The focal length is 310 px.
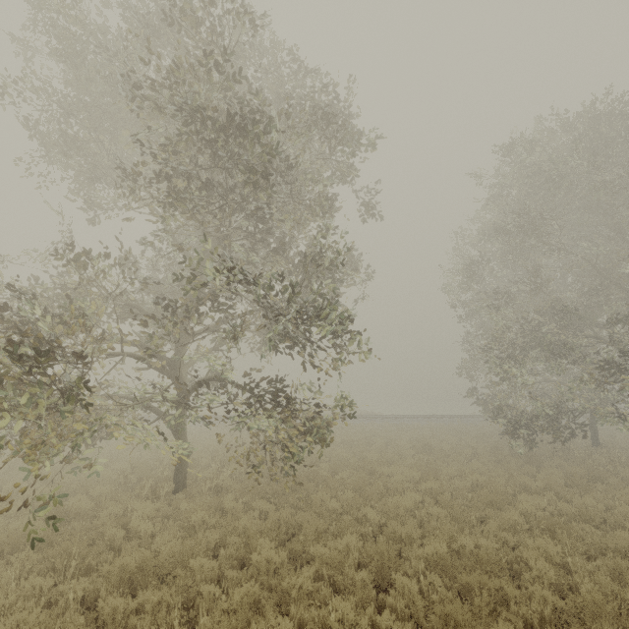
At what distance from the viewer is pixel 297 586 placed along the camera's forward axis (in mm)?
5375

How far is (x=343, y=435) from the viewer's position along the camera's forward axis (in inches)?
811

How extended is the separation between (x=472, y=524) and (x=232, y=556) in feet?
20.0

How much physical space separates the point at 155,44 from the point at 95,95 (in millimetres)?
2579

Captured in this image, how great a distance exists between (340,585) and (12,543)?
685 centimetres

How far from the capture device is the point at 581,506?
30.1 ft

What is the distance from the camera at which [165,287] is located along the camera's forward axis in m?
10.8

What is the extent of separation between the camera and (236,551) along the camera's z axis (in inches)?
273

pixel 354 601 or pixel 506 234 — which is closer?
pixel 354 601

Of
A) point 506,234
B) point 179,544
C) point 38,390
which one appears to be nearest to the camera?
point 38,390

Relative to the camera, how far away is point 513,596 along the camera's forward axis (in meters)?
5.18

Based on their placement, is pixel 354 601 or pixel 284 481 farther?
pixel 284 481

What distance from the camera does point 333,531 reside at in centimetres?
740

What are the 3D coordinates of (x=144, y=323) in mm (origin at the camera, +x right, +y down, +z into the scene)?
(-4110, 226, 7625)

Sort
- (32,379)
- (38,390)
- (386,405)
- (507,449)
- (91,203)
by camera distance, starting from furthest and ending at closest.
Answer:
(386,405)
(507,449)
(91,203)
(32,379)
(38,390)

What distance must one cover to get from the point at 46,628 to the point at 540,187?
20.3 m

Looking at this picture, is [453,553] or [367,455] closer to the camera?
[453,553]

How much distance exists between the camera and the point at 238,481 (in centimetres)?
1162

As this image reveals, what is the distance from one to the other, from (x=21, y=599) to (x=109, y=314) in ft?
26.4

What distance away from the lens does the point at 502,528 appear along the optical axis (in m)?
7.73

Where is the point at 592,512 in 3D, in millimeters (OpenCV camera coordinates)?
(7538, 5377, 8539)

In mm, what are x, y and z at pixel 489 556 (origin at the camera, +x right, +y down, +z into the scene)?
(3595, 4965, 6445)

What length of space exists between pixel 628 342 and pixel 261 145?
44.2 ft
